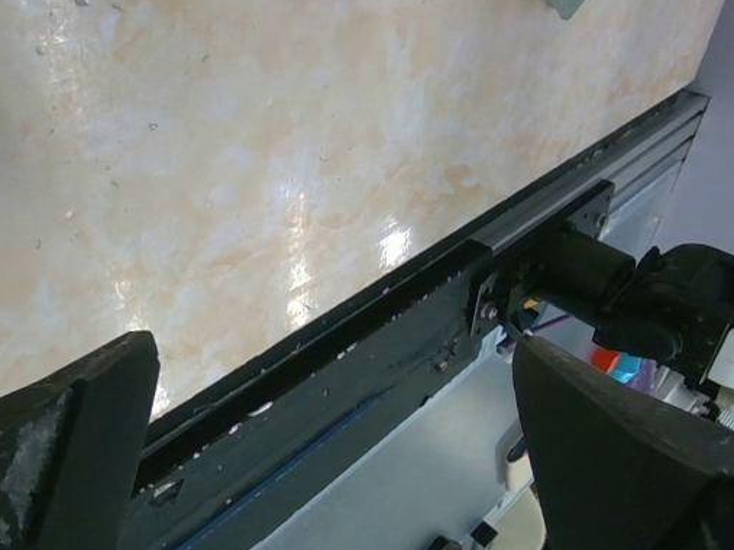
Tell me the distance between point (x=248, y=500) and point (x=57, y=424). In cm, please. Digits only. 28.4
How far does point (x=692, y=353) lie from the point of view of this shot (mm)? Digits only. 427
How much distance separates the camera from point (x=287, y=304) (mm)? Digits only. 305
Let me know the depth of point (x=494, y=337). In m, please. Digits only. 0.537
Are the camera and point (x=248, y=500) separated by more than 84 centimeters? no
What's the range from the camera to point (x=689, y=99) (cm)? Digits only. 66.0
